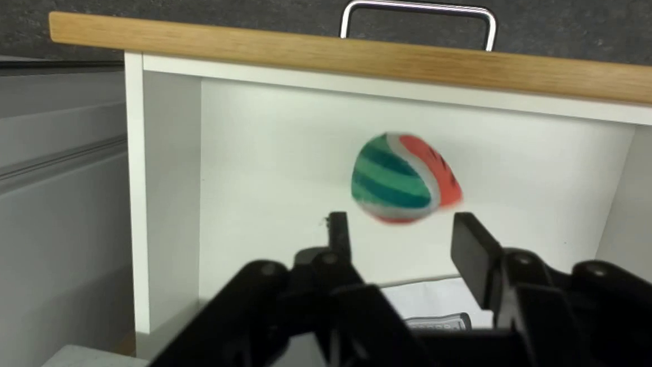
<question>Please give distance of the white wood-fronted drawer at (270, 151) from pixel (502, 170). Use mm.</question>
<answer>Taking depth into account, the white wood-fronted drawer at (270, 151) and pixel (502, 170) are 204 millimeters apart.</answer>
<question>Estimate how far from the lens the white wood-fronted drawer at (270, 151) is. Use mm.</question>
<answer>The depth at the white wood-fronted drawer at (270, 151) is 385 millimeters.</answer>
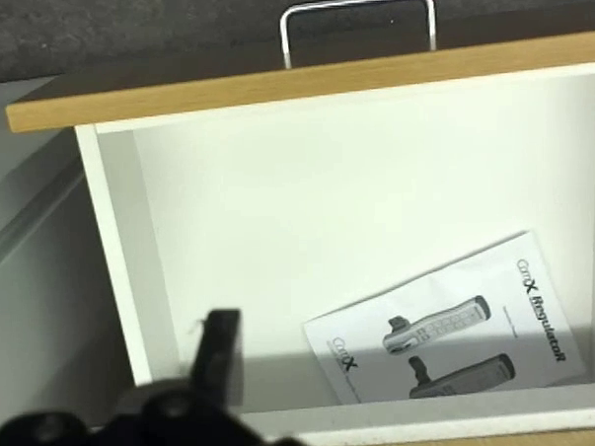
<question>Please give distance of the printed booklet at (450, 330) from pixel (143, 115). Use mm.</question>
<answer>Taking depth into account, the printed booklet at (450, 330) and pixel (143, 115) are 331 millimeters apart.</answer>
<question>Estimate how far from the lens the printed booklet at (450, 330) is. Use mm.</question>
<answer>The depth at the printed booklet at (450, 330) is 630 millimeters.</answer>
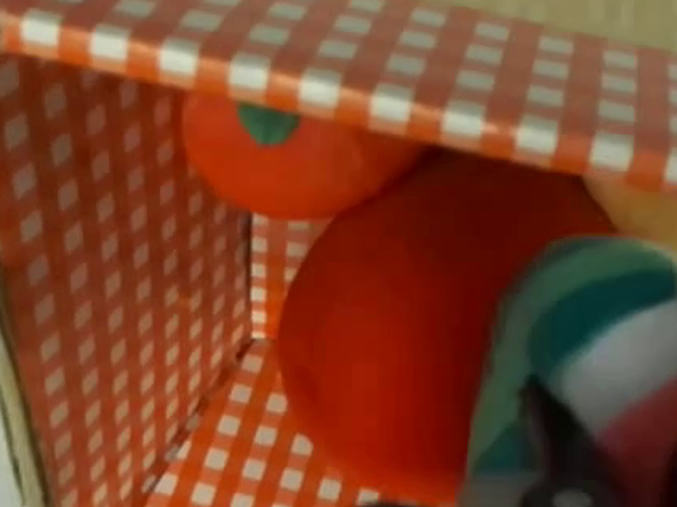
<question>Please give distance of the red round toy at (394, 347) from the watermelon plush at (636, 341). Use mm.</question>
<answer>Taking depth into account, the red round toy at (394, 347) and the watermelon plush at (636, 341) are 85 millimeters apart.</answer>
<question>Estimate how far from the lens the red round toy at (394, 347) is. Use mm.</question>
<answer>The depth at the red round toy at (394, 347) is 227 millimeters.</answer>
